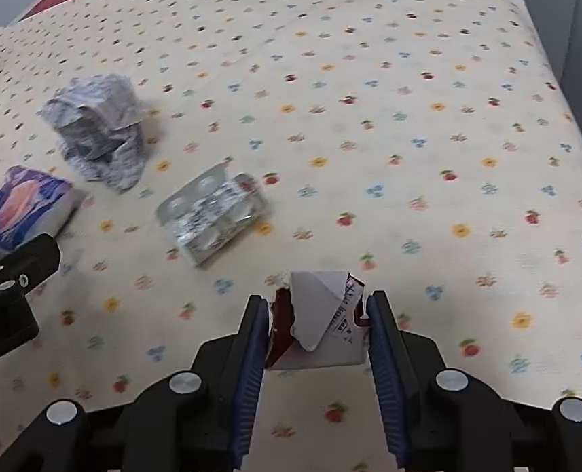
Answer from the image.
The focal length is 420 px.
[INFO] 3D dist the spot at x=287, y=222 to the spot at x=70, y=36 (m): 0.368
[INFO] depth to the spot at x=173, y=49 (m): 0.307
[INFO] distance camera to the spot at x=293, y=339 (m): 0.119
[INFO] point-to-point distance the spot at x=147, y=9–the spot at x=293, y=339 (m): 0.395
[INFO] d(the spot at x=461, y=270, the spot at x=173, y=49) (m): 0.276
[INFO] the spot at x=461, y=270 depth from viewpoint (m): 0.167
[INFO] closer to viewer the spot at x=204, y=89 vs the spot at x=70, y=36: spot at x=204, y=89
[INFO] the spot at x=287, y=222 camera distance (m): 0.194
